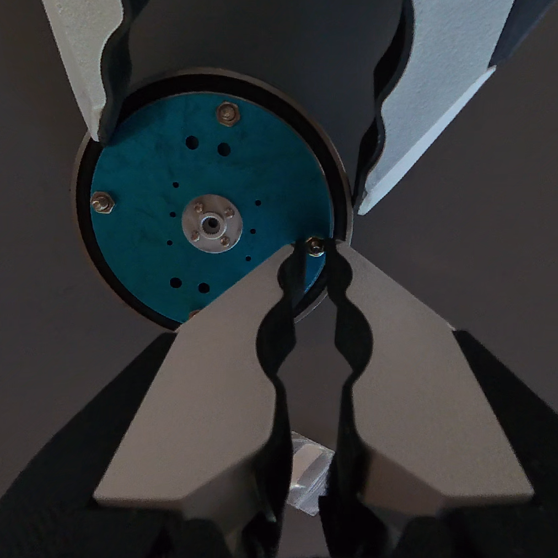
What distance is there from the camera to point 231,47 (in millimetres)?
158

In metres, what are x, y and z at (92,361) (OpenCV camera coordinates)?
(-0.081, 0.037, 0.206)

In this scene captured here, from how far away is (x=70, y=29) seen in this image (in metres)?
0.105

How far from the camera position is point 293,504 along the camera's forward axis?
0.228m

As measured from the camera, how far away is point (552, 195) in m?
0.168

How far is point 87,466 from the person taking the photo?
0.071 metres

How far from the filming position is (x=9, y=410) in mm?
218

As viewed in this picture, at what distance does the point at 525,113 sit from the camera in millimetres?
158

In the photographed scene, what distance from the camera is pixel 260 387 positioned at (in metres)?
0.083

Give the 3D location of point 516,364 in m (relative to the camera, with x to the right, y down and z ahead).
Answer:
(0.112, 0.040, 0.195)

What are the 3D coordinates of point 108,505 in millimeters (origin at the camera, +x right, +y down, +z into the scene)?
(-24, 33, 66)

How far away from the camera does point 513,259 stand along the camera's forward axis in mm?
178

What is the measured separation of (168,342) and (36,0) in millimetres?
134
